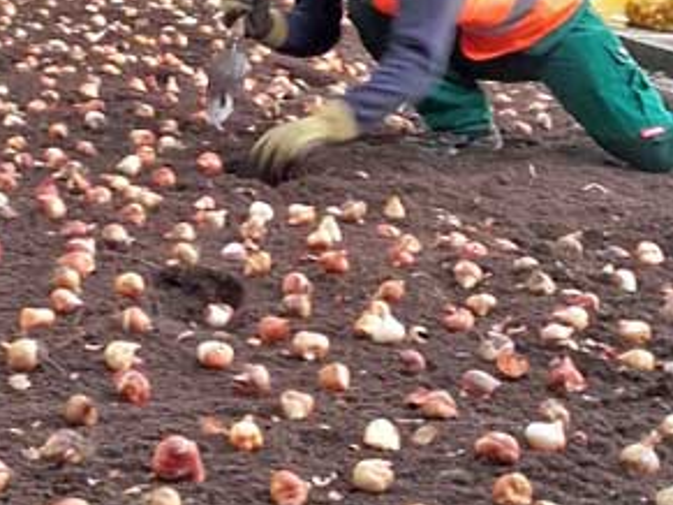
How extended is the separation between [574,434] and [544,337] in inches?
18.6

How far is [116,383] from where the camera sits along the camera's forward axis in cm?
286

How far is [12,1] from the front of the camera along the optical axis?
7221 millimetres

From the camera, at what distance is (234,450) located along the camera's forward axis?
104 inches

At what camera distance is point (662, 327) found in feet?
11.0

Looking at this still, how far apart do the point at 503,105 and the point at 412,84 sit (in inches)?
62.2

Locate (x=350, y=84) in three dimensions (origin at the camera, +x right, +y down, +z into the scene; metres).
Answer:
(0.05, -0.55, 5.75)

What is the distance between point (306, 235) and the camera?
3843 millimetres

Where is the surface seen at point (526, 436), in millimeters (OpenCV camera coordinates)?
(290, 282, 2717)

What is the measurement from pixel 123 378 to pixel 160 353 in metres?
0.24

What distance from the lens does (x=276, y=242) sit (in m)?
3.77

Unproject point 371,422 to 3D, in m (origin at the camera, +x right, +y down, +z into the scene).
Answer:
(0.05, 0.26, 2.74)

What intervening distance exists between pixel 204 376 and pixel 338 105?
1258mm

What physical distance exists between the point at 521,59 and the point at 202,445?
2.17 meters

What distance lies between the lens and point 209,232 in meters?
3.83

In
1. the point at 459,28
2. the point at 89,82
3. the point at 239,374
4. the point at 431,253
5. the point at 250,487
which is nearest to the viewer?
the point at 250,487

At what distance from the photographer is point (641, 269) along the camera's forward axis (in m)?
3.74

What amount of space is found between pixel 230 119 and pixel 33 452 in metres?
2.54

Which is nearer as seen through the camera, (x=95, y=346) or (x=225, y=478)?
(x=225, y=478)

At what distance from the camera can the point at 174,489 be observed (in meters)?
2.46

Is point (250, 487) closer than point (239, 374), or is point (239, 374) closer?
point (250, 487)

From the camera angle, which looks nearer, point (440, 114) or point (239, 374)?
point (239, 374)

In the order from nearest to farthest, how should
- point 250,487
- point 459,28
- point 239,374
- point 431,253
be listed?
point 250,487, point 239,374, point 431,253, point 459,28
